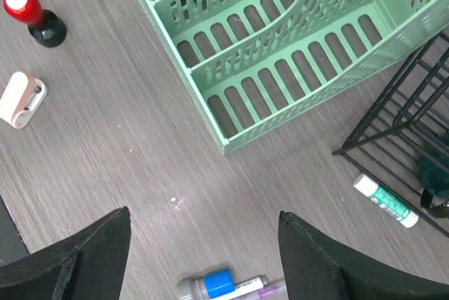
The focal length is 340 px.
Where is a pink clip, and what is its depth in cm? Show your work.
Position in the image: (20, 100)
Opposite edges: (10, 124), (33, 77)
Span in the image = √((33 - 10)² + (124 - 77)²) = 52 px
Physical span ≈ 6.3 cm
Distance = focal length × physical span / span in the image = 340 × 6.3 / 52 = 41.2 cm
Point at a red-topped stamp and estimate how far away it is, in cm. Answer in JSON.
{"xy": [33, 16], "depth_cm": 37.2}
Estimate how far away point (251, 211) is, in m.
0.415
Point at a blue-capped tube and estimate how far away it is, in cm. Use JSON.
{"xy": [212, 284], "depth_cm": 38.5}
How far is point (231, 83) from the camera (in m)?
0.420
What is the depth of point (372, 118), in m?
0.384
